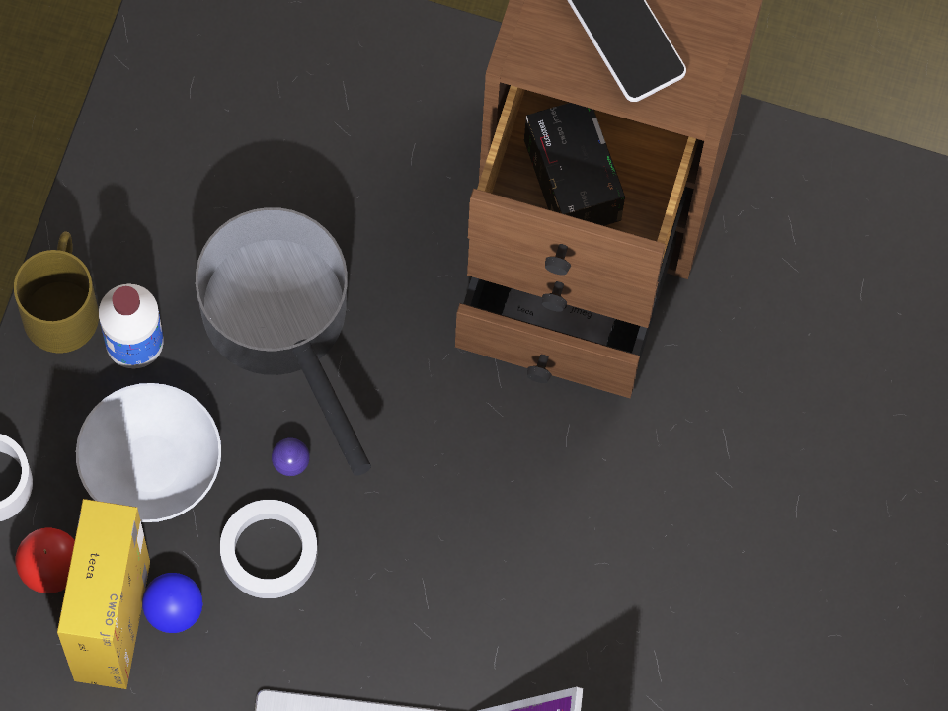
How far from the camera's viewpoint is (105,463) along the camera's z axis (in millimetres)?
4197

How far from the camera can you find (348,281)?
4281 millimetres

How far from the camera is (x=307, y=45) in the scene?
4371 millimetres

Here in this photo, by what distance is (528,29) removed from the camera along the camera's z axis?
391.1 centimetres

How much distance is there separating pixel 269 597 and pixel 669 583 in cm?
44.6

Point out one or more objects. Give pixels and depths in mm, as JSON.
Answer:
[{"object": "mug", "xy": [56, 299], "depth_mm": 4263}, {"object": "box", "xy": [104, 593], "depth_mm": 3928}]

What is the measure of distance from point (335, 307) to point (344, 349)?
0.163 feet

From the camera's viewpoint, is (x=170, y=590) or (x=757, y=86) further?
(x=757, y=86)

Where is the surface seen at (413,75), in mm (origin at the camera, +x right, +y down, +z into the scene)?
(-71, -326, 4362)

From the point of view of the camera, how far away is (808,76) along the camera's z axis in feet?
17.280

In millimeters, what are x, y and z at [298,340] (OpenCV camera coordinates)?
(-199, -17, 4254)

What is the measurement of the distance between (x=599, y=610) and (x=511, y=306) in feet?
1.177

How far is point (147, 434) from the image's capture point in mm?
4215

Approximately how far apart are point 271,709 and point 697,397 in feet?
1.974

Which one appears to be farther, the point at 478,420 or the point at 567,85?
the point at 478,420

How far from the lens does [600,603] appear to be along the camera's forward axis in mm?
4169

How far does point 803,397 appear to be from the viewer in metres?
4.250

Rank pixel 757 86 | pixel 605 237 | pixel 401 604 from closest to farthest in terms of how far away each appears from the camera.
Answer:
1. pixel 605 237
2. pixel 401 604
3. pixel 757 86
